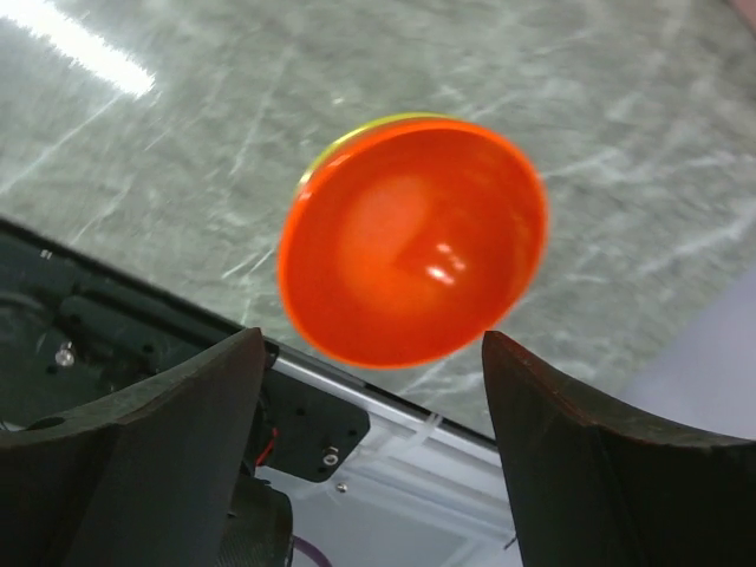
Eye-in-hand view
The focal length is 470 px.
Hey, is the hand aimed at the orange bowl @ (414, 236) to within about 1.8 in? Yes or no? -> yes
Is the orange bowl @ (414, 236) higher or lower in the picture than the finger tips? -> The orange bowl @ (414, 236) is higher in the picture.
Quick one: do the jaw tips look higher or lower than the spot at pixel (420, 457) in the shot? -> In the shot, the jaw tips appear higher than the spot at pixel (420, 457).
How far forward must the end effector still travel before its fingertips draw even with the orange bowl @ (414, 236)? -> The remaining forward travel before the fingers are even with the orange bowl @ (414, 236) is 65 mm.
